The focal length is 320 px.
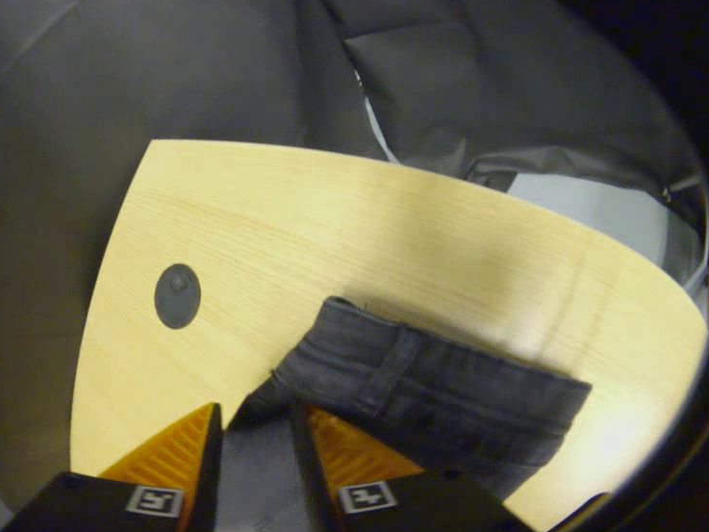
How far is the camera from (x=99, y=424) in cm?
22.1

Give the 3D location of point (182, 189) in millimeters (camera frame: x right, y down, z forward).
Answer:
(-138, -76, 222)

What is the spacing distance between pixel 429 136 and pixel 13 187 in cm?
81.6

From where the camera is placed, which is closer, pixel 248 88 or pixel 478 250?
pixel 478 250

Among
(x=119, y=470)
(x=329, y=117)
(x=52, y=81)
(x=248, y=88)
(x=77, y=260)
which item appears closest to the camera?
(x=119, y=470)

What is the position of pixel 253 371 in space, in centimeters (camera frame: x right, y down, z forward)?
(-6.0, 7.6, 17.7)

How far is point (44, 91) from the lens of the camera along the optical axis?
0.377 feet

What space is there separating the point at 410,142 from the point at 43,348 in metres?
0.877

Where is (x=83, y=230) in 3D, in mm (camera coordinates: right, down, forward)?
(-251, -44, 210)

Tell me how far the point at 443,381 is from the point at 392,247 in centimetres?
8.0

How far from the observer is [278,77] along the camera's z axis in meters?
0.333

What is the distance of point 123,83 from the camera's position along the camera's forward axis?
0.180 m

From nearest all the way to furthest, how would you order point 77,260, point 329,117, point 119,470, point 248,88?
point 119,470, point 77,260, point 248,88, point 329,117

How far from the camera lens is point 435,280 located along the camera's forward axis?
6.10 inches

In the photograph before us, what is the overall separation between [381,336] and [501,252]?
77mm

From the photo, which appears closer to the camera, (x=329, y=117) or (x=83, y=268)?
(x=83, y=268)

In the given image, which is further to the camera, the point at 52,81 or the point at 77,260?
the point at 77,260

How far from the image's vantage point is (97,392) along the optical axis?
0.229 m

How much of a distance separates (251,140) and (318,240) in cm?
25.7

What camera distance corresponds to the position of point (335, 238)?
0.175m

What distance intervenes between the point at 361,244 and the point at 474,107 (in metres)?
0.649

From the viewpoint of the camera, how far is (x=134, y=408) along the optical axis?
207 millimetres

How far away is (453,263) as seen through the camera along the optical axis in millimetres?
153
